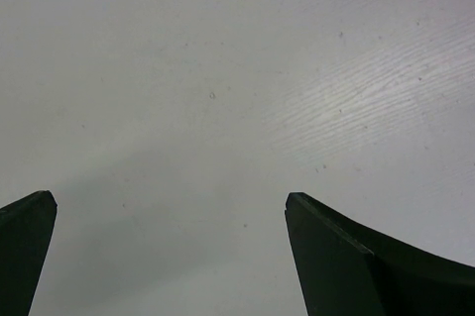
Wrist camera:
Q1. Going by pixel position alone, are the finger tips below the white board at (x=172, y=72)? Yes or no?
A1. Yes

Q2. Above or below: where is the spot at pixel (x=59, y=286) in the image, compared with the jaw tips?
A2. Below

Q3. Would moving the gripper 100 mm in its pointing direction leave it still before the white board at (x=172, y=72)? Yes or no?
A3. Yes

